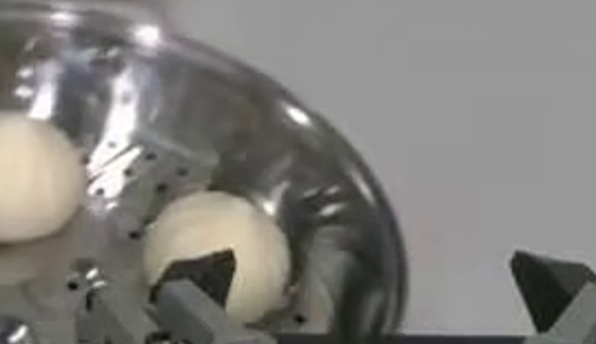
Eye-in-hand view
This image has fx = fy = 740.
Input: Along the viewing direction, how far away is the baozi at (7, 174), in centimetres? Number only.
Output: 38.1
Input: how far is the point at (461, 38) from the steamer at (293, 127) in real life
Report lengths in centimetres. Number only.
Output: 18.6
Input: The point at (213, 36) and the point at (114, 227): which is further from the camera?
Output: point at (213, 36)
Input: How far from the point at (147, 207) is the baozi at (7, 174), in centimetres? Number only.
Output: 8.2
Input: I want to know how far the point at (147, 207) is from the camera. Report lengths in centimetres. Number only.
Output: 43.4
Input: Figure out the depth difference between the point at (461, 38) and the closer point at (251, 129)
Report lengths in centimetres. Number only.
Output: 9.8
